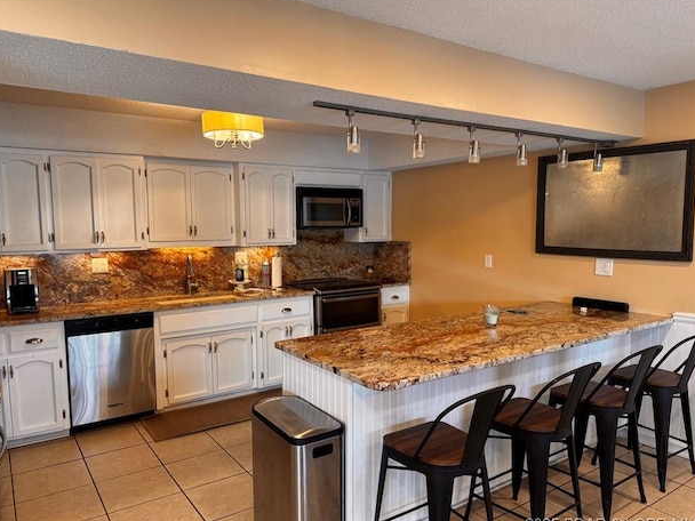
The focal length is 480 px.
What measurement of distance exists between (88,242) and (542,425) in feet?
11.0

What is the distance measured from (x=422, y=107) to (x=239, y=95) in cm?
86

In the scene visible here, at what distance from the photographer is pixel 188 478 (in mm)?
2926

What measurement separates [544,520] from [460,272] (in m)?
2.46

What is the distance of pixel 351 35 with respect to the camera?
79.5 inches

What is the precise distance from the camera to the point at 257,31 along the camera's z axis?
1.79 metres

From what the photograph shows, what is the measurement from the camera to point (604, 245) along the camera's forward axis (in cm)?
344

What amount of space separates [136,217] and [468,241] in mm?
2864

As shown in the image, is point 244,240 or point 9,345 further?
point 244,240

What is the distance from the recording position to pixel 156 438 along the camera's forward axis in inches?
136

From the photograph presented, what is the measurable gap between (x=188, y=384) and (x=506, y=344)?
104 inches

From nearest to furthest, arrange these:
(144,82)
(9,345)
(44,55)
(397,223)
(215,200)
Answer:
(44,55)
(144,82)
(9,345)
(215,200)
(397,223)

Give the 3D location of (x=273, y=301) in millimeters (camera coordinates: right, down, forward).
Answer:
(-663, 365, 4338)

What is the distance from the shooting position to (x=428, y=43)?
2252mm

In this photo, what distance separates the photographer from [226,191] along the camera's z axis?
434 centimetres

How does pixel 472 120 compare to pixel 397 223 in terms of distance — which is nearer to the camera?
pixel 472 120

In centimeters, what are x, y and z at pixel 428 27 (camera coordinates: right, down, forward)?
(35, -103, 215)

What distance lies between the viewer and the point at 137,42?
62.1 inches

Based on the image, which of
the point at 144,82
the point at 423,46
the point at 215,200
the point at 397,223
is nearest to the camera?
the point at 144,82

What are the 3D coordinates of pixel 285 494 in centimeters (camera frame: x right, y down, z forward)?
(-26, 99, 204)

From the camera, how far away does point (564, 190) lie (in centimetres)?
363

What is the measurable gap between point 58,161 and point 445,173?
325 centimetres

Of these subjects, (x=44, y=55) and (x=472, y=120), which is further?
(x=472, y=120)
